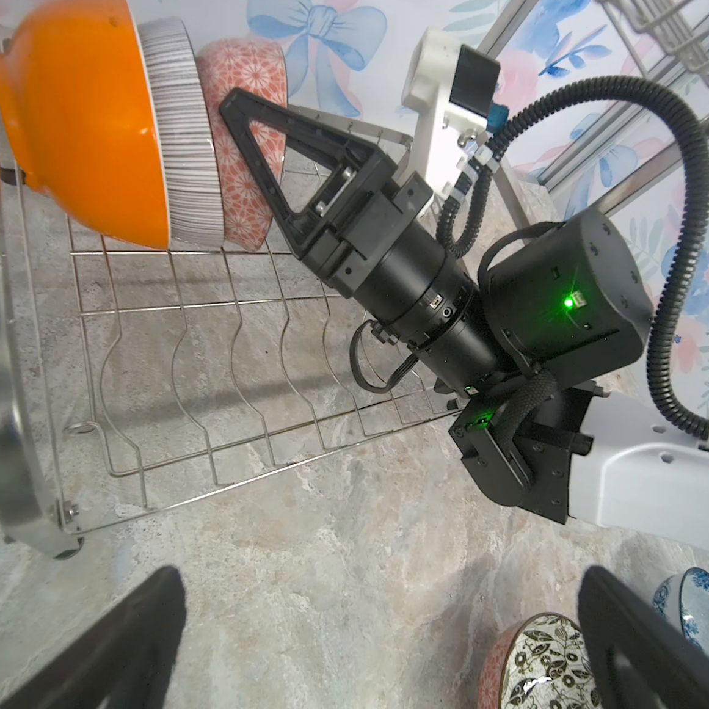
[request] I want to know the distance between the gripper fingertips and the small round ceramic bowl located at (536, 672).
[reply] 32.4 cm.
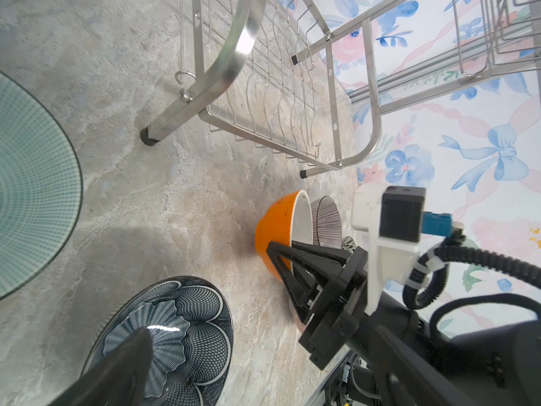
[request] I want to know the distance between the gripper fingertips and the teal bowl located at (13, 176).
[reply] 16.7 cm.
